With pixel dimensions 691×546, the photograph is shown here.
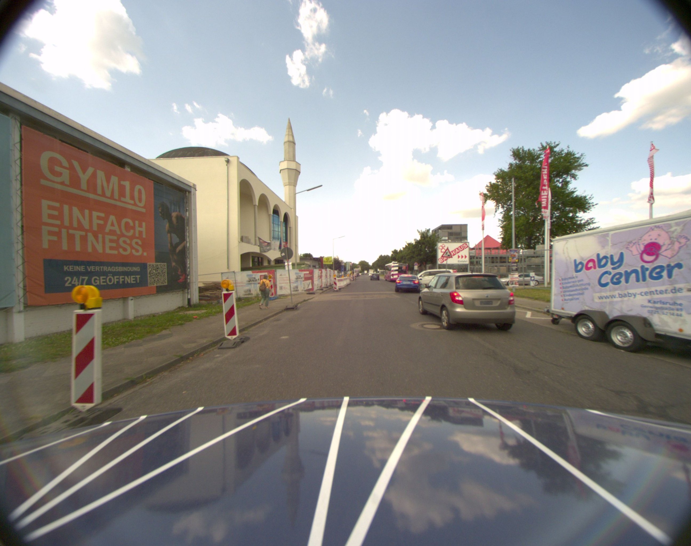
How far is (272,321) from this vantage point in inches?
362

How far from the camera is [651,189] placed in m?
19.5

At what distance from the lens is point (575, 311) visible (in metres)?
6.04

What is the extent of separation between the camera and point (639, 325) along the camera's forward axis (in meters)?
4.65

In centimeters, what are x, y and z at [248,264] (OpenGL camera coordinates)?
(-1107, 122, -2717)

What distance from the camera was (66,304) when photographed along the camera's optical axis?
29.5 ft

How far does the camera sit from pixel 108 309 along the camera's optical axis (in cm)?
1076

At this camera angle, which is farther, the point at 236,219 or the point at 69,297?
the point at 236,219

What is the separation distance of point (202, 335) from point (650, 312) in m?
10.0

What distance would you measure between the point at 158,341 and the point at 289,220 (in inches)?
1314

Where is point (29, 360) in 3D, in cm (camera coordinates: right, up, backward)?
(-595, -159, -455)

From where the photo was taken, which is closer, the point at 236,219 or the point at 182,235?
the point at 182,235

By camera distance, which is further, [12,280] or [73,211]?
[73,211]

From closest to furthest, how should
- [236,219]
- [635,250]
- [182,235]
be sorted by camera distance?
[635,250] < [182,235] < [236,219]

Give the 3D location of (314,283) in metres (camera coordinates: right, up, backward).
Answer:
(-2.57, -0.62, -19.49)

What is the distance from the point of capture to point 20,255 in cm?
794

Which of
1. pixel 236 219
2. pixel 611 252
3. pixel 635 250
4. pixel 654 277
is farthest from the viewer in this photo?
pixel 236 219

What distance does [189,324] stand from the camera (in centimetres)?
793

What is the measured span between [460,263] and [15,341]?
35.8 m

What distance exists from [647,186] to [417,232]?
2989 cm

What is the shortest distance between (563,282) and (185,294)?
714 inches

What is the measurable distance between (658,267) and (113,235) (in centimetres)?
1726

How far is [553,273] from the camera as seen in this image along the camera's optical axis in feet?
22.1
